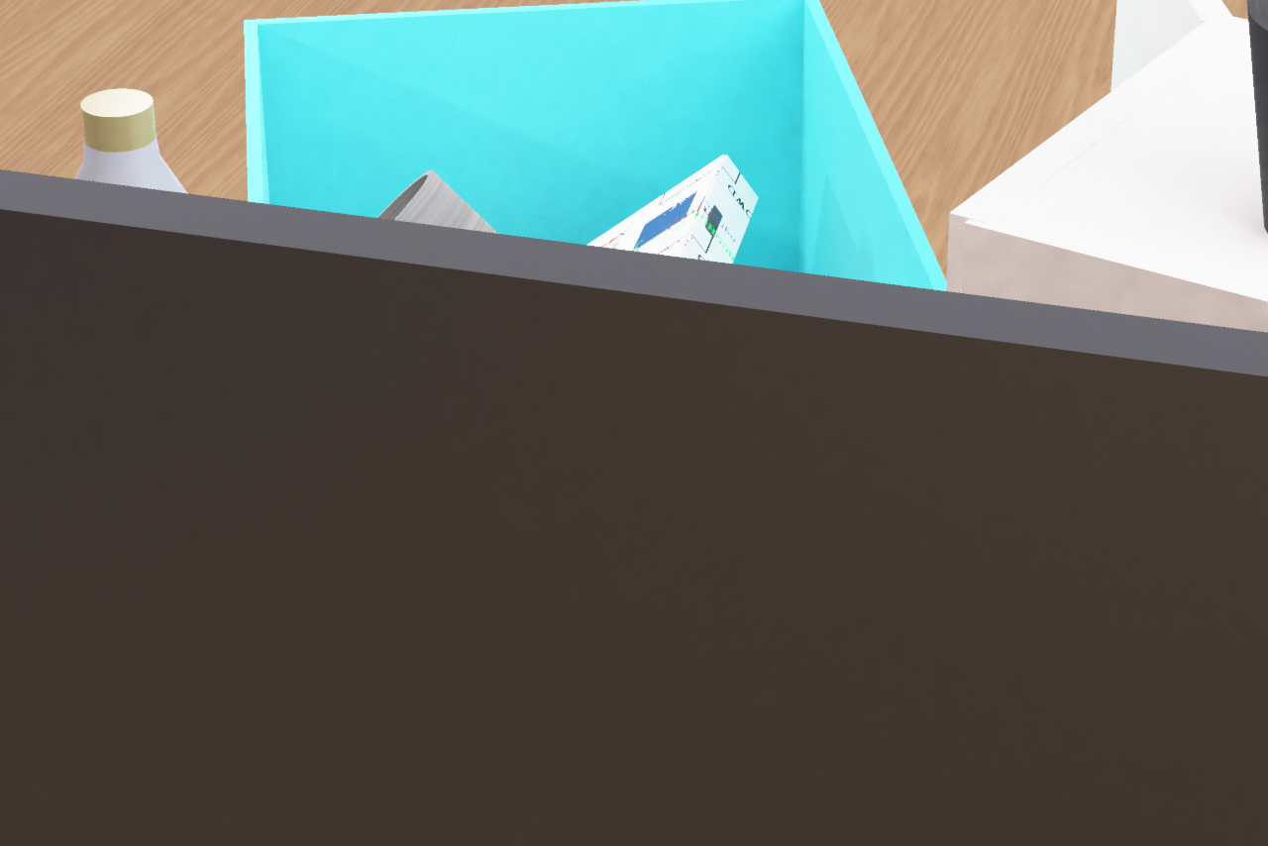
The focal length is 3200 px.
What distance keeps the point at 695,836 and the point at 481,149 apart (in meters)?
0.978

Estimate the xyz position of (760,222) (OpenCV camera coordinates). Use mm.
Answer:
(69, -109, 1742)

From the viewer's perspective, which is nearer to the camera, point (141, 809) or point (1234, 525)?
point (1234, 525)

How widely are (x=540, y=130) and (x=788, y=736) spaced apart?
39.08 inches

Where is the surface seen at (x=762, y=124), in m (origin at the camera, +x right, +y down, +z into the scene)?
(0.069, -0.160, 1.714)

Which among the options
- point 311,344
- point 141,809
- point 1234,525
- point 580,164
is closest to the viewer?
point 1234,525

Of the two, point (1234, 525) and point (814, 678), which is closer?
point (1234, 525)

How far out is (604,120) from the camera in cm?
170.3

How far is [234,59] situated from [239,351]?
10.745 ft

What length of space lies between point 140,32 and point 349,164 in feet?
7.920

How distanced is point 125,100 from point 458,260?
656 mm

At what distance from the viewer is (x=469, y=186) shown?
1712 mm

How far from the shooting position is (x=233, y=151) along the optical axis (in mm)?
3713

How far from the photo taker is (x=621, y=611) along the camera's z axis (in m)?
0.737

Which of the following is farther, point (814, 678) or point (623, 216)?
point (623, 216)

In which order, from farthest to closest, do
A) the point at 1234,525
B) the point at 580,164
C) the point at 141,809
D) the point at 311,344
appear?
1. the point at 580,164
2. the point at 141,809
3. the point at 311,344
4. the point at 1234,525

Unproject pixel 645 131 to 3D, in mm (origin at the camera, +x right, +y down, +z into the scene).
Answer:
(6, -156, 1708)

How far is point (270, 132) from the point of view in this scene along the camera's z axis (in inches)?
66.30

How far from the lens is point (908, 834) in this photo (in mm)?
742

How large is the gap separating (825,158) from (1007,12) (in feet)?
8.168

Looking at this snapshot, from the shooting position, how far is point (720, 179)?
5.171ft

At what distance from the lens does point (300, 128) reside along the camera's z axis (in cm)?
168.5

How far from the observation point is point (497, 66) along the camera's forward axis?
1.681m
